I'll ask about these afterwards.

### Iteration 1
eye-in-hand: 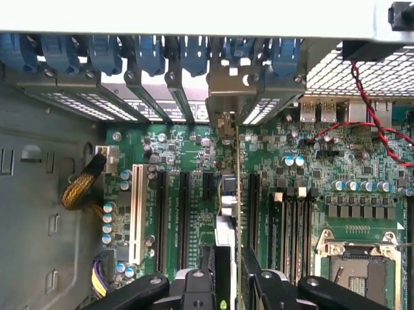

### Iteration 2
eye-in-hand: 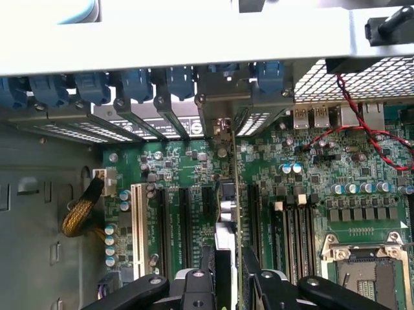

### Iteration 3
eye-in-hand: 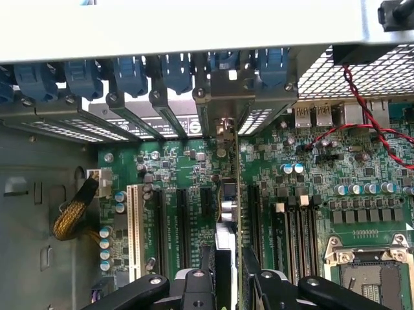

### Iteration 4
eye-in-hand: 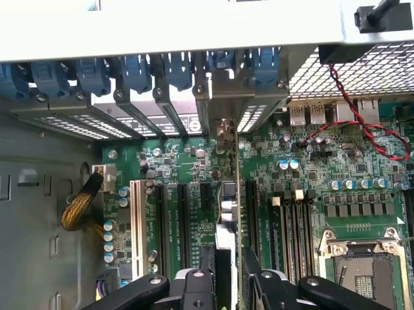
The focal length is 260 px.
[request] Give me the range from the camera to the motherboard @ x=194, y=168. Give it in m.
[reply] 0.23
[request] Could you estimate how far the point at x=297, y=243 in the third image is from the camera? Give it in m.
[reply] 0.22
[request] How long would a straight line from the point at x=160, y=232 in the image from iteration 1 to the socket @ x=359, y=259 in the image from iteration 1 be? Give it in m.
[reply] 0.18
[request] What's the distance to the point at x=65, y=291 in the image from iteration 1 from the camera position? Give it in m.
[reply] 0.19
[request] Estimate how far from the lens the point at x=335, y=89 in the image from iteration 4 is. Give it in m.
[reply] 0.19
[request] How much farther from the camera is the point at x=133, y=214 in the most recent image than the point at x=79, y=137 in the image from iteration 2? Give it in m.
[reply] 0.04
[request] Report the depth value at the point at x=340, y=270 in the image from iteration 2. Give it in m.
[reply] 0.22
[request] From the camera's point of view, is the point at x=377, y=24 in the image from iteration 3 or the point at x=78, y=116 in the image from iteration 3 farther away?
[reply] point at x=78, y=116 in the image from iteration 3
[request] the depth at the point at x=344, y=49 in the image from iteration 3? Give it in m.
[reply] 0.09
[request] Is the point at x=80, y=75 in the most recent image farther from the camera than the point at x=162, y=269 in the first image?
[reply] No
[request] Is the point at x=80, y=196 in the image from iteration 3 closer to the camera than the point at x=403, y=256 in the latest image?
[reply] Yes
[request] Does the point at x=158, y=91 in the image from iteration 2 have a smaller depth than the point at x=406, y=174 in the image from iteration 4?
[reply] Yes
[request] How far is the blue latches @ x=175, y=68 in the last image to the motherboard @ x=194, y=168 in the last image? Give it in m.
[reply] 0.13
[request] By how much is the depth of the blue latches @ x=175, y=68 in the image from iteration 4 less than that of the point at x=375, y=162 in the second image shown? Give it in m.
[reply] 0.11
